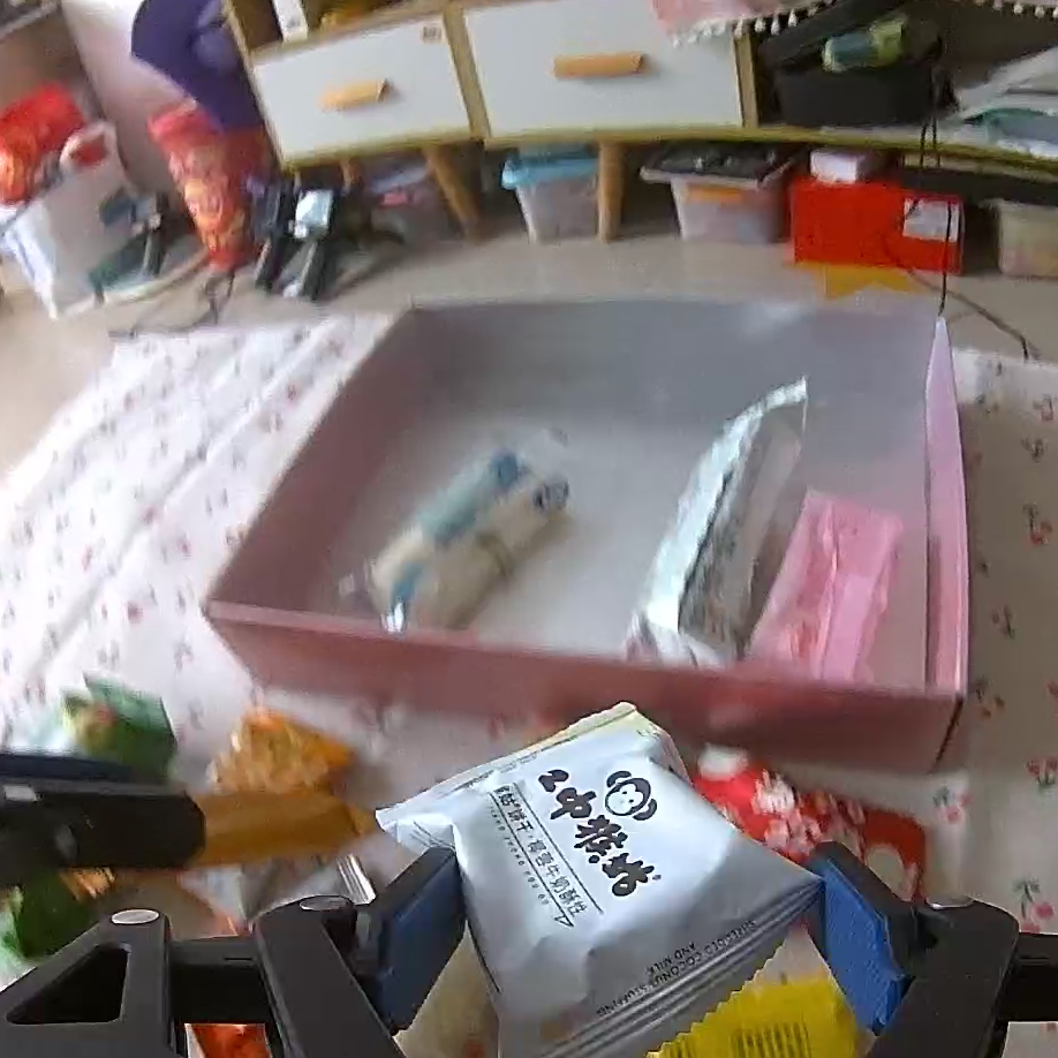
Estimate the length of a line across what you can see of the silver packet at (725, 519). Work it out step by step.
True span ≈ 3.3 cm
Edges: (679, 506), (768, 531)
Apparent span = √((768 − 679)² + (531 − 506)²) = 92 px
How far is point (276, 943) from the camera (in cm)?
8.2
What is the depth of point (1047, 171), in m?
0.831
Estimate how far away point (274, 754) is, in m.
0.273
